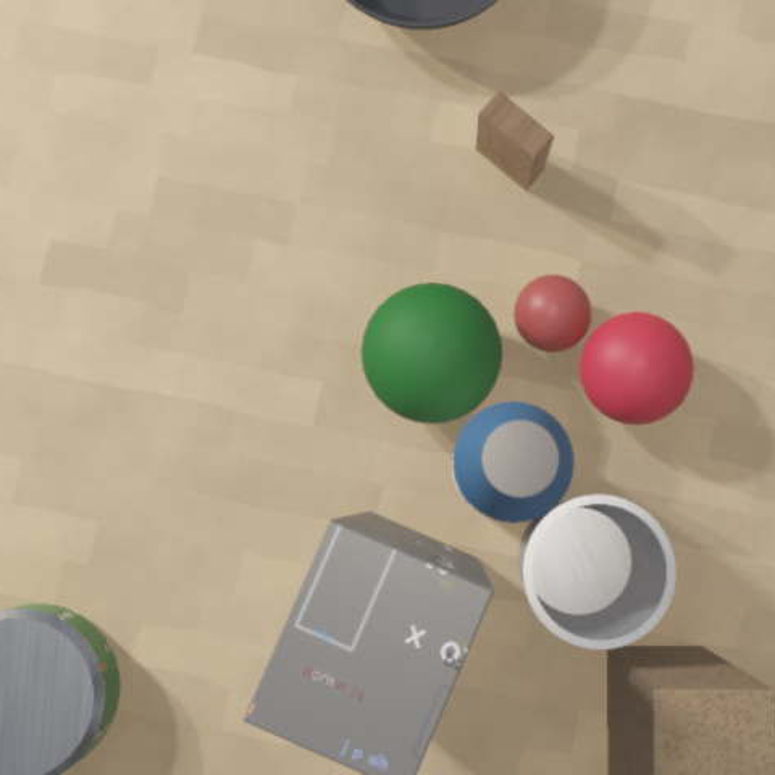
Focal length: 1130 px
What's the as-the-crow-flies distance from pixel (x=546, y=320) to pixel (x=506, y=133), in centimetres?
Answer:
About 9.3 centimeters
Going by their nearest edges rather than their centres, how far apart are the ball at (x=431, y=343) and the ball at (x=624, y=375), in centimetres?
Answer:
About 4.0 centimeters
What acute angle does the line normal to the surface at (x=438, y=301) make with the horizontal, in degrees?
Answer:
About 49°
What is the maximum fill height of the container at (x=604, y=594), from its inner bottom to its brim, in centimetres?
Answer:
About 8.1 centimeters
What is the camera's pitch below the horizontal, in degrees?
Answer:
About 84°
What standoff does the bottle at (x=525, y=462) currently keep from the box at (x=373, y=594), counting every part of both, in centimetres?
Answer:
About 2.2 centimeters
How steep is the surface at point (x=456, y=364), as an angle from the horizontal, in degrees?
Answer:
About 25°
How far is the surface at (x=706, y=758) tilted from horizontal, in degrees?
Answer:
About 0°
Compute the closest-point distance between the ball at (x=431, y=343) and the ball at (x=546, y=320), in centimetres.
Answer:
About 1.3 centimeters
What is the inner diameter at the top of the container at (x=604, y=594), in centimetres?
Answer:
About 6.0 centimeters
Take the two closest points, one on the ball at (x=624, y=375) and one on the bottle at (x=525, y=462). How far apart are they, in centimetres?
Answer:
About 2.8 centimeters
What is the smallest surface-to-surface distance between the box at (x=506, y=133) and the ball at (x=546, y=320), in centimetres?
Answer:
About 5.0 centimeters
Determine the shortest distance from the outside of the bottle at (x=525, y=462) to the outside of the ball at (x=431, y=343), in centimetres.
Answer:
About 0.5 centimeters
